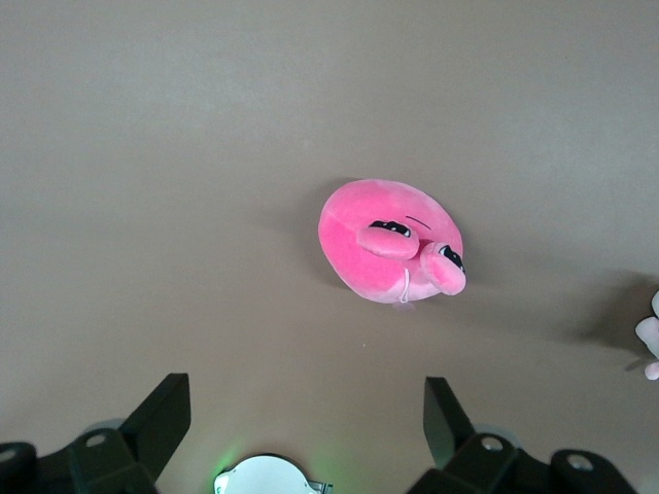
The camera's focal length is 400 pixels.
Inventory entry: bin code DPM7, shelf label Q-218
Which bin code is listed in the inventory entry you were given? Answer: The bin code listed is DPM7.
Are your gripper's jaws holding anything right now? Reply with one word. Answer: No
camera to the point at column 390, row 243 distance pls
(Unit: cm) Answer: approx. 40.2 cm
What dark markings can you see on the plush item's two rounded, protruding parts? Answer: They have black, eye-like markings with small white areas.
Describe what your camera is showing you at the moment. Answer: A plain grey-beige surface fills most of the view, with a plush pink object lying on it and part of a white and pink item cut off at the right edge. Two black gripper jaws reach in from the bottom corners. Between them at the bottom edge is a rounded white shape with a green glow beside it.
